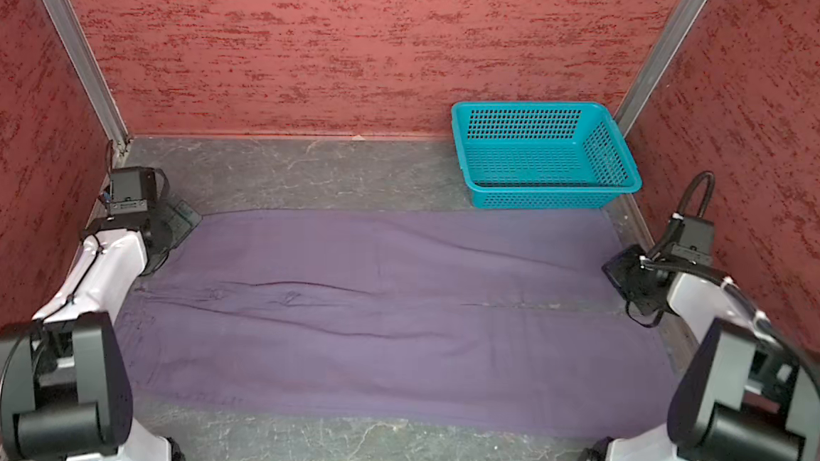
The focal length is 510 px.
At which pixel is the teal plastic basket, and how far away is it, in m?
(517, 154), 1.213 m
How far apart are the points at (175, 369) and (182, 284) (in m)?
0.160
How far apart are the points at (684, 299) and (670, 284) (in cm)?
3.8
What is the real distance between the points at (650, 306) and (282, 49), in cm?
82.0
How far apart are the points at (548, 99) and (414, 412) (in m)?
0.762
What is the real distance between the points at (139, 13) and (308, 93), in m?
0.380
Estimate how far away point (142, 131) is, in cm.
126.6
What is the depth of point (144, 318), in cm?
92.9
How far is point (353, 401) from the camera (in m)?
0.847
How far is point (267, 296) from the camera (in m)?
0.955
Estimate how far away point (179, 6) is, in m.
1.001
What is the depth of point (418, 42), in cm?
105.9
